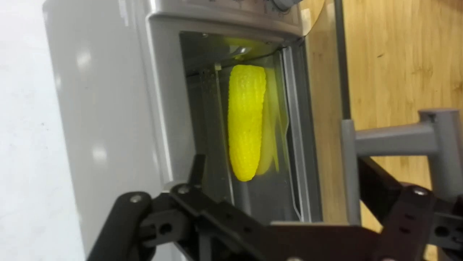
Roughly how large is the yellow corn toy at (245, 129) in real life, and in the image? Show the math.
Real size ~ 15.8 cm
Edge pixels: (243, 181), (248, 65)
Size in the image = sqrt((248 - 243)**2 + (181 - 65)**2) = 116 px
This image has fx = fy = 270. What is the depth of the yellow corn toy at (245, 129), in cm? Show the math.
Distance from the camera = focal length * real size / size in the image = 270 * 15.8 / 116 = 36.8 cm
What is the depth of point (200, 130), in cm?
42.9
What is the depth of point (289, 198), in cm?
33.7
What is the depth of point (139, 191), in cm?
11.1
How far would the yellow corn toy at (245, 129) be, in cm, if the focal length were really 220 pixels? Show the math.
Distance from the camera = focal length * real size / size in the image = 220 * 15.8 / 116 = 30.0 cm
